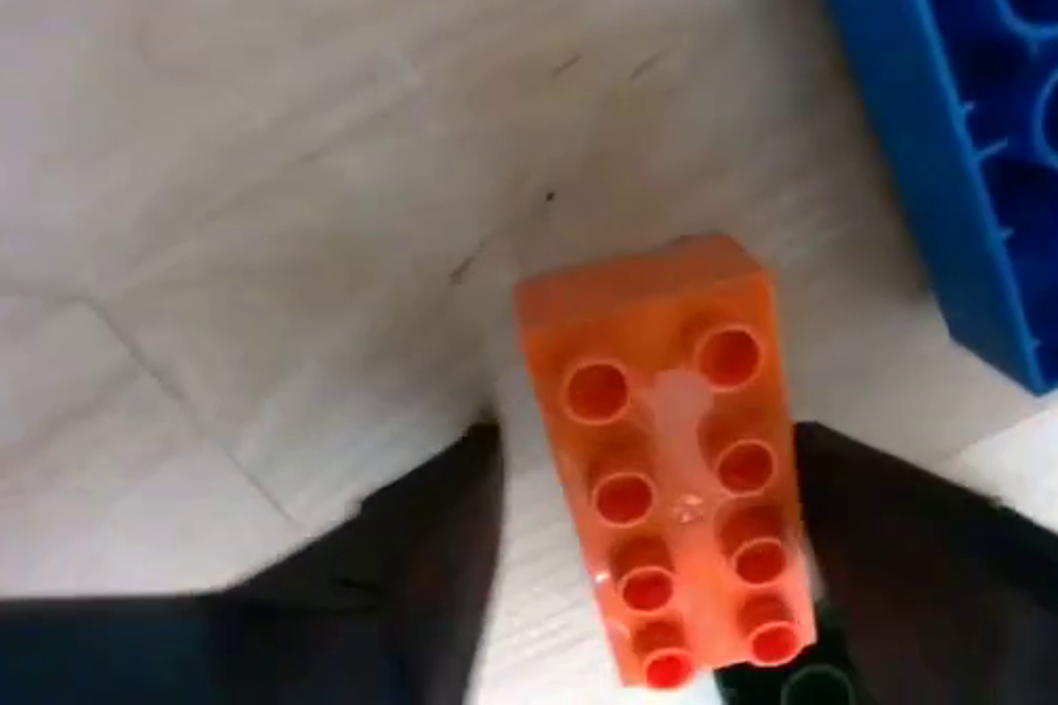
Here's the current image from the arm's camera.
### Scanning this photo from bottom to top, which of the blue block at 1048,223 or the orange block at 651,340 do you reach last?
The blue block

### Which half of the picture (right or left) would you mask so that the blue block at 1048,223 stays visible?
Left

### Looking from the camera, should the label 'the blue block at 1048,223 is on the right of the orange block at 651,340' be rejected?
No

